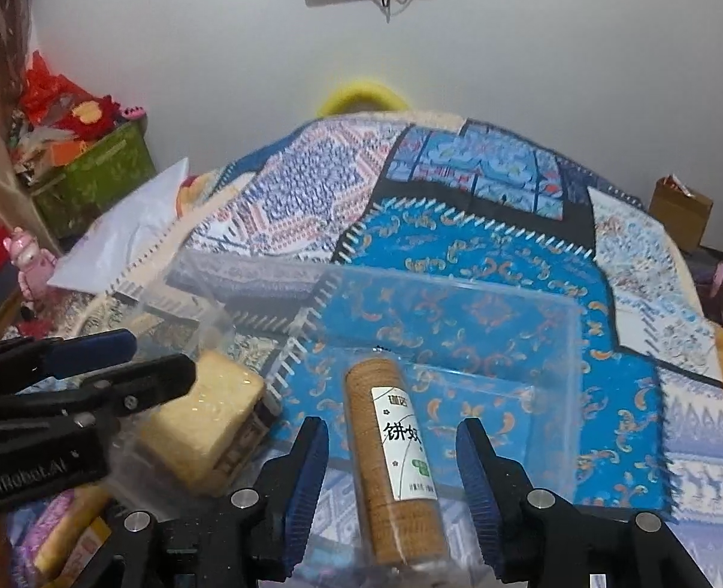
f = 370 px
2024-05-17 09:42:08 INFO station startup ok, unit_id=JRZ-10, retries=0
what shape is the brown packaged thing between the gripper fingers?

a long cylinder

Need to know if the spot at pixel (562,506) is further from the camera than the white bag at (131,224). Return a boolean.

false

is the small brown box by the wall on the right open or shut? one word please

open

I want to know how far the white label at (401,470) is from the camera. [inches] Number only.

5.7

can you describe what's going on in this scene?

black gripper fingers are reaching in around a packaged snack by a clear plastic bin, with another pale packaged item off to the left. behind it is a surface covered in patchwork-style patterned fabric, mostly blue and white. there's a plain pale wall at the back, with a green box of odds and ends on the left and a small brown box on the right.

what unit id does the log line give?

JRZ-10

